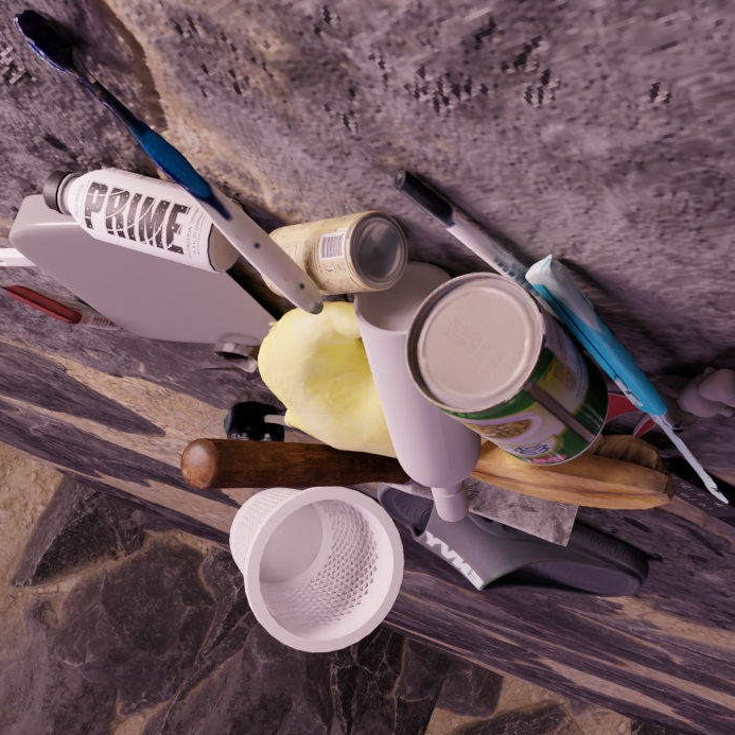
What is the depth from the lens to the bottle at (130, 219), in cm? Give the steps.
Edges: (44, 190), (233, 245)
Physical size across the view: about 10.8 cm
Apparent size = sqrt((233 - 44)^2 + (245 - 190)^2) = 197 px
Focal length: about 970 px
Depth = focal length * physical size / apparent size = 970 * 10.8 / 197 = 53.2 cm
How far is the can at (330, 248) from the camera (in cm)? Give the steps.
Edges: (289, 256), (405, 234)
Physical size across the view: about 6.0 cm
Apparent size = sqrt((405 - 289)^2 + (256 - 234)^2) = 118 px
Depth = focal length * physical size / apparent size = 970 * 6.0 / 118 = 49.3 cm
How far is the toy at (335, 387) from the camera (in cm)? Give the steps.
Edges: (329, 302), (374, 454)
Physical size across the view: about 10.2 cm
Apparent size = sqrt((374 - 329)^2 + (454 - 302)^2) = 159 px
Depth = focal length * physical size / apparent size = 970 * 10.2 / 159 = 62.2 cm
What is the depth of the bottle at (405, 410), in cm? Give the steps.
Edges: (407, 265), (457, 522)
Physical size across the view: about 15.1 cm
Apparent size = sqrt((457 - 407)^2 + (522 - 265)^2) = 262 px
Depth = focal length * physical size / apparent size = 970 * 15.1 / 262 = 55.9 cm
